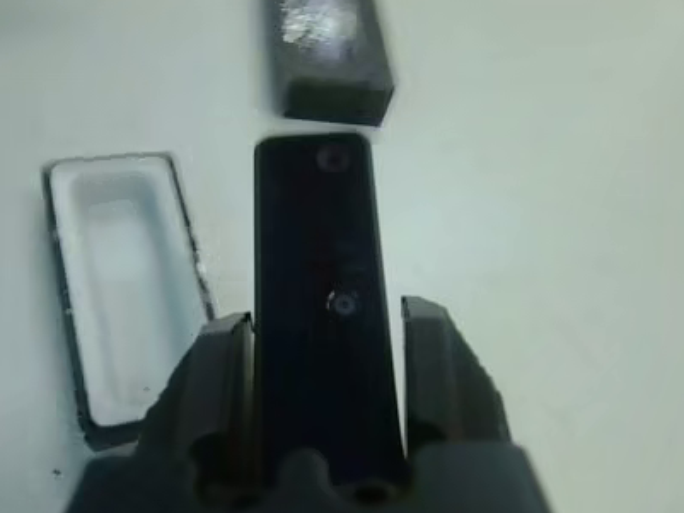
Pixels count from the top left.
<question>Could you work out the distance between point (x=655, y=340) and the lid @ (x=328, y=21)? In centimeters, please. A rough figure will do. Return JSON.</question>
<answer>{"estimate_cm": 23}</answer>
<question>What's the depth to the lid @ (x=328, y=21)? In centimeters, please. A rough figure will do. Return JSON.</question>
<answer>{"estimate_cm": 27}</answer>
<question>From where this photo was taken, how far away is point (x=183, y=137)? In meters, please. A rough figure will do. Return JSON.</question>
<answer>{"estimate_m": 0.24}</answer>
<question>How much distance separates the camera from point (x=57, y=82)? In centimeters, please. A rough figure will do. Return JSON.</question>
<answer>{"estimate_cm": 24}</answer>
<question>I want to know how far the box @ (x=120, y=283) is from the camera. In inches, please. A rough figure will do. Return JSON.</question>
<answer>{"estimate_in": 8}</answer>
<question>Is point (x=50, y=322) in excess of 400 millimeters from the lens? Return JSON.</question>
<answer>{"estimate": false}</answer>
